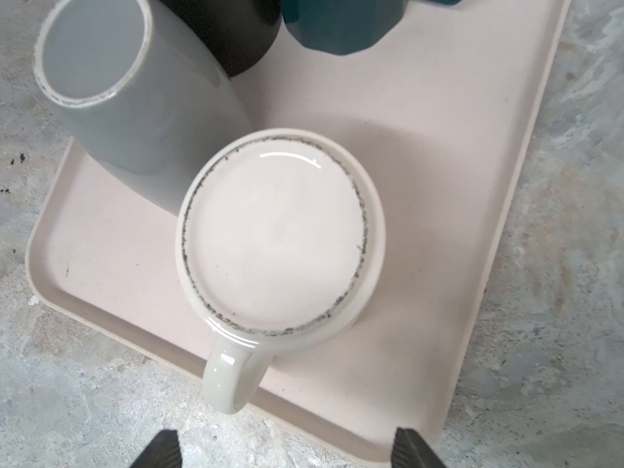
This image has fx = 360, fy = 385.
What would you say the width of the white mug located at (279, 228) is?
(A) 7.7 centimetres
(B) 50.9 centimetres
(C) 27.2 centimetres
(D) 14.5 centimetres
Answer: A
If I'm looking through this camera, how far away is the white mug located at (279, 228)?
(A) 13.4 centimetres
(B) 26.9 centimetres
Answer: A
